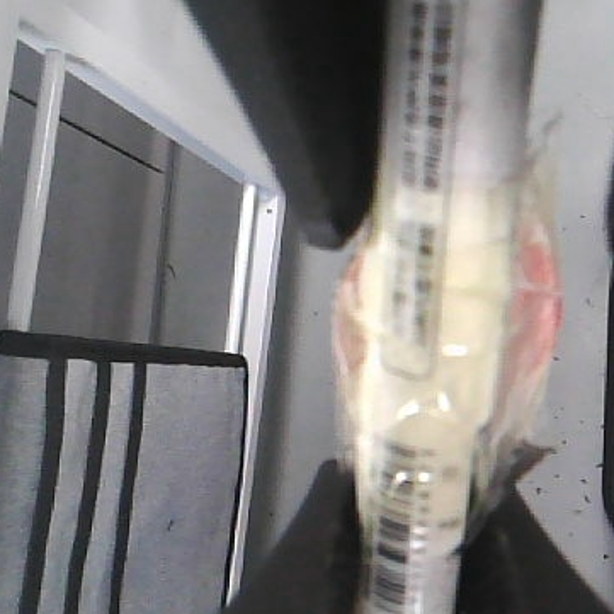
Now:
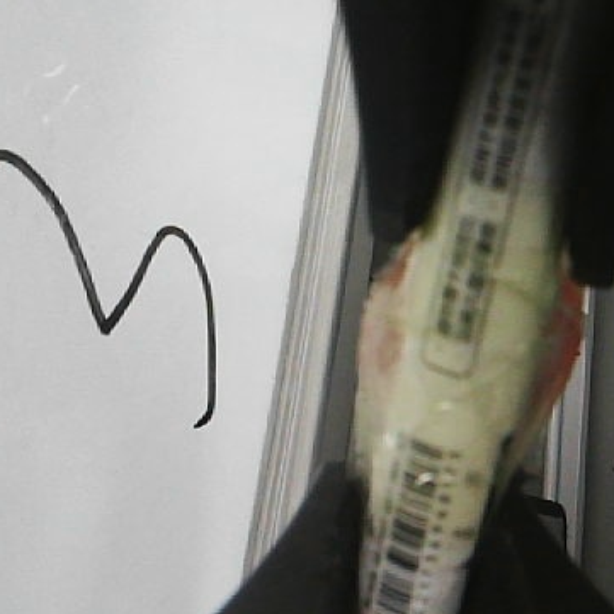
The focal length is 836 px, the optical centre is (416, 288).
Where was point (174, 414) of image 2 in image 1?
out of view
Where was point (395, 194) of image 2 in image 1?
moved
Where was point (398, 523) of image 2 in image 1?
moved
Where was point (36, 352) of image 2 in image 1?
out of view
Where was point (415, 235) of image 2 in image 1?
moved
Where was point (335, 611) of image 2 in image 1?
on the gripper
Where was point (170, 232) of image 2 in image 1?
out of view
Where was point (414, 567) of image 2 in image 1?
moved
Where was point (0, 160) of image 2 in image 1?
out of view
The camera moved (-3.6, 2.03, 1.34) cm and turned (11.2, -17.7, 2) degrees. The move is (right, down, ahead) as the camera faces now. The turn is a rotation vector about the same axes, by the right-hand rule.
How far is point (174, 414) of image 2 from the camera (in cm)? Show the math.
Match in image 1: out of view, so can't triangulate
Depth ≈ 27.7 cm
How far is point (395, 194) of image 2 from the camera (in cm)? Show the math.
Match in image 1: it moved, so can't triangulate
Depth ≈ 8.5 cm
